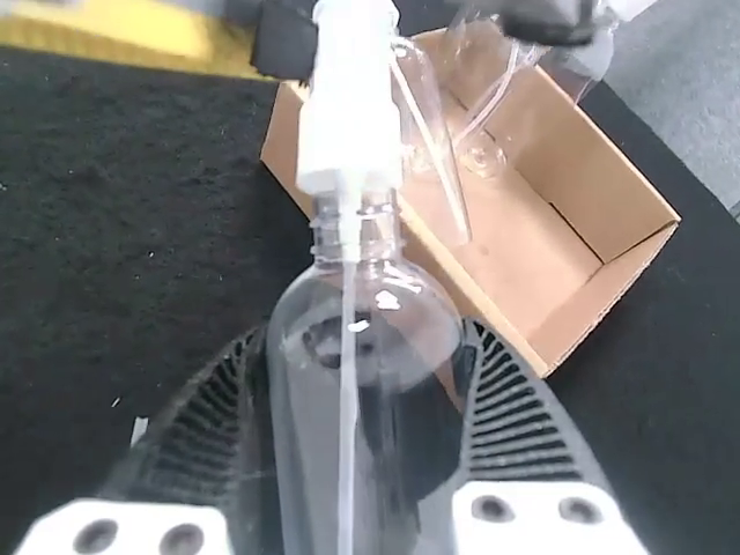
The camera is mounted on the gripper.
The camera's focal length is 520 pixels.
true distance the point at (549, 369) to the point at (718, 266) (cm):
23.5
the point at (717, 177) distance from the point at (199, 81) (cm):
59.9
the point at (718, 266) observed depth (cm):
34.9
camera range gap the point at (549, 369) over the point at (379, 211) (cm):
8.5
